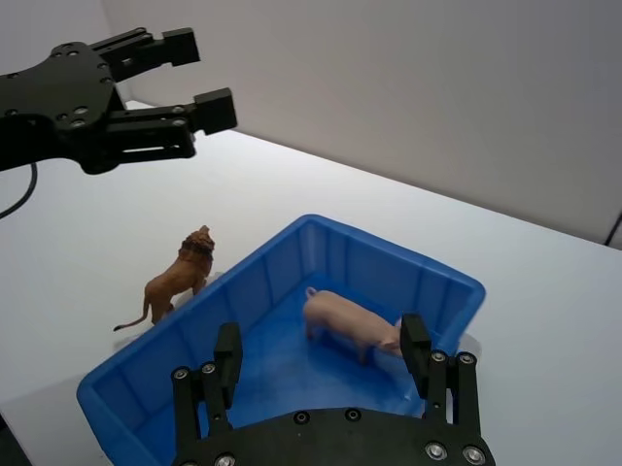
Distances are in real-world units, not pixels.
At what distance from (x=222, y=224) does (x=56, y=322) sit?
207 millimetres

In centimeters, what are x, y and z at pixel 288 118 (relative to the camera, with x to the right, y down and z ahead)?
(-3.5, -19.2, 64.0)

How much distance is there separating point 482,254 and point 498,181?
0.364 feet

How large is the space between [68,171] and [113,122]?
1.809 ft

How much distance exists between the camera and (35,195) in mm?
575

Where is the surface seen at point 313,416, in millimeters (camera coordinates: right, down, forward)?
(1, 53, 111)

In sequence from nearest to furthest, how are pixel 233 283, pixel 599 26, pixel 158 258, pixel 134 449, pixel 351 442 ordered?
pixel 351 442
pixel 134 449
pixel 233 283
pixel 599 26
pixel 158 258

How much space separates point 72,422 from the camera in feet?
0.981

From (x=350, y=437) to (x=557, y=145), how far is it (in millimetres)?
431

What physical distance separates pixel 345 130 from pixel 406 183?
122mm

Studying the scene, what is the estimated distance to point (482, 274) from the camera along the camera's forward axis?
1.312ft

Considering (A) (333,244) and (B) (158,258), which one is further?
(B) (158,258)

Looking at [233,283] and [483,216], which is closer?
[233,283]

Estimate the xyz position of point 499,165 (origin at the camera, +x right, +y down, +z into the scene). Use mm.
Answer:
(231, -83, 464)

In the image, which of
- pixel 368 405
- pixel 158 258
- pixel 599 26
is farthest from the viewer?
pixel 158 258

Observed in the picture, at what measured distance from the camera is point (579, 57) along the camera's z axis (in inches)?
14.33

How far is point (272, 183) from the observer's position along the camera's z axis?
0.567 m

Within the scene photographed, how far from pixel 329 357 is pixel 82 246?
346mm

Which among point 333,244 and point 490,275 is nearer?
point 333,244

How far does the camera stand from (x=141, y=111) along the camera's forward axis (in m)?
0.176

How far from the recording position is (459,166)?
49.7cm

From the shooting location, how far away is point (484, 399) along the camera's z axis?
0.293 meters

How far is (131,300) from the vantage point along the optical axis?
0.398 meters
